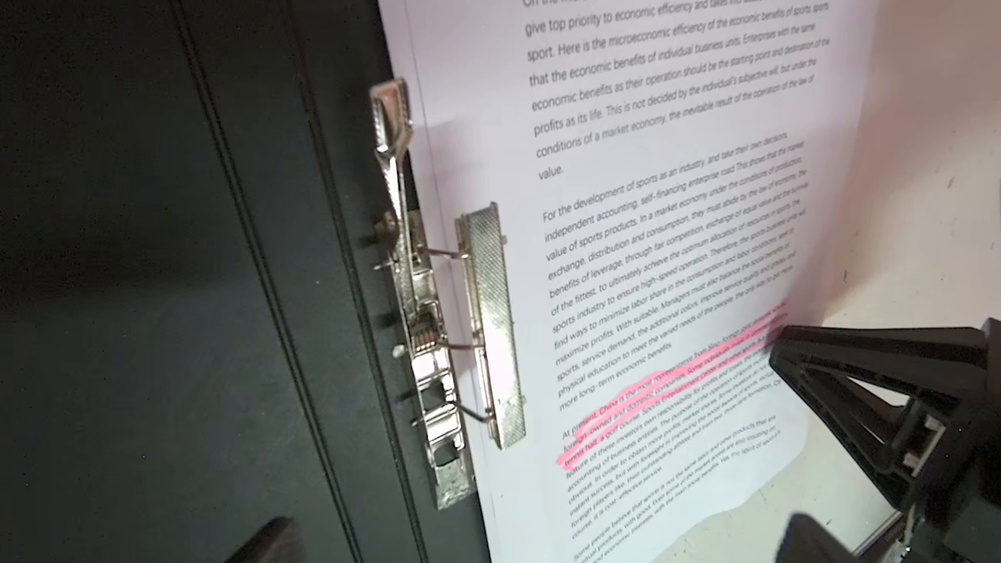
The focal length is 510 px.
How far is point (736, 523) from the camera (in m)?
0.31
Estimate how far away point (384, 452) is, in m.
0.16
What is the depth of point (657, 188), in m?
0.19
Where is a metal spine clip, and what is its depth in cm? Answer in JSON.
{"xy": [491, 326], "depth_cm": 16.0}
